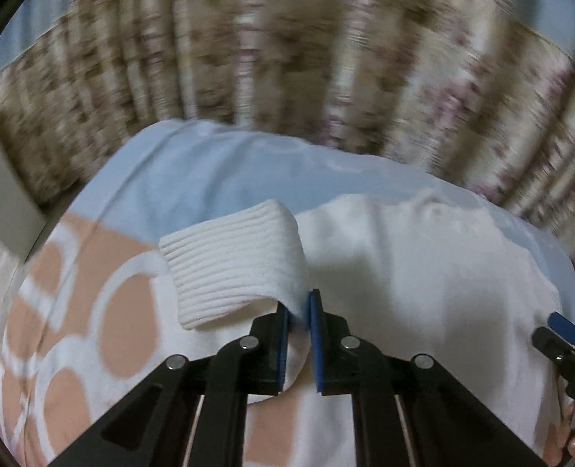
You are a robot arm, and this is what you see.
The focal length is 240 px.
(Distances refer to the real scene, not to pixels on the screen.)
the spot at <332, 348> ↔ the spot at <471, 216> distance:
341 mm
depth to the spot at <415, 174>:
333 mm
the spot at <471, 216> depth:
285 mm
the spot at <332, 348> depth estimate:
78 mm
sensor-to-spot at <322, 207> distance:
270 mm
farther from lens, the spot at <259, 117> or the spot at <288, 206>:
the spot at <259, 117>
